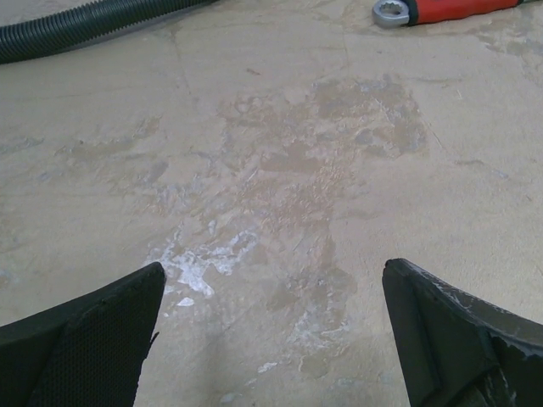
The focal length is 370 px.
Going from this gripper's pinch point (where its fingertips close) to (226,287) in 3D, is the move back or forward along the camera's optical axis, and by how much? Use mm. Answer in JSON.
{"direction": "forward", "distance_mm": 51}

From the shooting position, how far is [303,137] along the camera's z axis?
9.85 inches

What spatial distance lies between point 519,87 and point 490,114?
40mm

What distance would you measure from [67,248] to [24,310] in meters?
0.038

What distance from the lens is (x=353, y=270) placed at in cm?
19.7

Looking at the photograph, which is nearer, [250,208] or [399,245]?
[399,245]

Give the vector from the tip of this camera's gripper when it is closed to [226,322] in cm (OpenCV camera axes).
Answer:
(-2.6, 3.5, 4.0)

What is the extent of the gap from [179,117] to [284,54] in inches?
4.02

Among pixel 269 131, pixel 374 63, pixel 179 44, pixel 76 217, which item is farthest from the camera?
pixel 179 44

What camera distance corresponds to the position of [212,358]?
180 mm

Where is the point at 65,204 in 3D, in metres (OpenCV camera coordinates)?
(-0.129, 0.001, 0.237)

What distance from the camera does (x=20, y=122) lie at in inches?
11.05

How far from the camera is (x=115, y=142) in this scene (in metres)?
0.262

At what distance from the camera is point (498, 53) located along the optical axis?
0.281 m

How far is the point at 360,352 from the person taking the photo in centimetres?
17.4

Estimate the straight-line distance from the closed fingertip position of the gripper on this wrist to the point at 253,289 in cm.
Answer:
5.4

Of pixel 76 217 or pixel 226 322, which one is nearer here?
pixel 226 322

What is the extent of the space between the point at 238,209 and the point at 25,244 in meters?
0.128

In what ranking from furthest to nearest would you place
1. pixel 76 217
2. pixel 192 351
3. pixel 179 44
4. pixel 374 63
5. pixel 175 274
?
pixel 179 44
pixel 374 63
pixel 76 217
pixel 175 274
pixel 192 351

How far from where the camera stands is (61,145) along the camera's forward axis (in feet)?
0.870

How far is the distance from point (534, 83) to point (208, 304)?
28.1 centimetres

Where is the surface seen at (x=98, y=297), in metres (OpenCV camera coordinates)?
(-0.049, 0.027, 0.107)

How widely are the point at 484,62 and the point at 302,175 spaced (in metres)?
0.182

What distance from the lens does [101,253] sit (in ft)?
0.711

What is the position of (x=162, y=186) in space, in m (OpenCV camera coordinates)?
(-0.069, -0.011, 0.238)

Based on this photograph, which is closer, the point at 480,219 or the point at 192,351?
the point at 192,351

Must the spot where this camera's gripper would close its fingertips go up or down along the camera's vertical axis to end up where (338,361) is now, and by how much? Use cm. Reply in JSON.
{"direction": "down", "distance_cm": 5.0}
